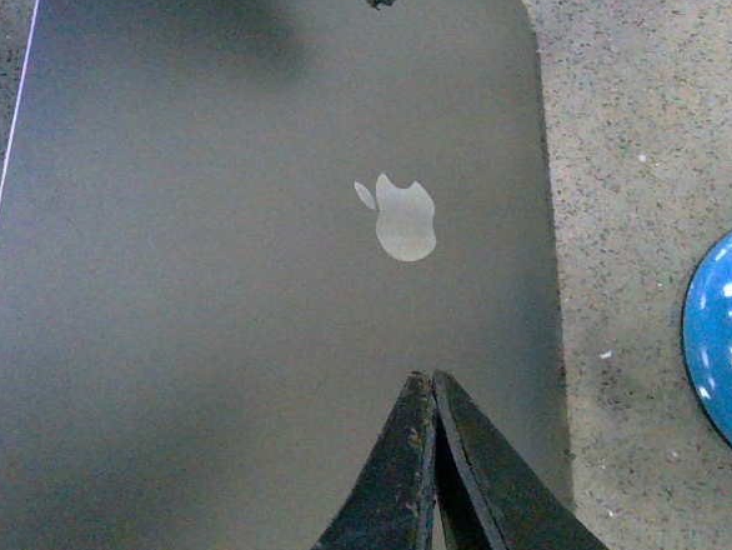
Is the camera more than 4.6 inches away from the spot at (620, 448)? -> yes
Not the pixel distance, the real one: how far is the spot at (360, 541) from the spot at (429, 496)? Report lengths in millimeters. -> The distance is about 13 millimeters.
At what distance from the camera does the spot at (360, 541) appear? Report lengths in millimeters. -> That's 59 millimeters.
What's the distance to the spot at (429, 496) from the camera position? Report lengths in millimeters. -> I'd say 69 millimeters.
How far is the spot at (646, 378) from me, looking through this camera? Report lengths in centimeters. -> Roughly 23.7 centimeters from the viewpoint.
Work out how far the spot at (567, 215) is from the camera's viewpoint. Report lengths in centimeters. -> Its depth is about 25.6 centimeters.
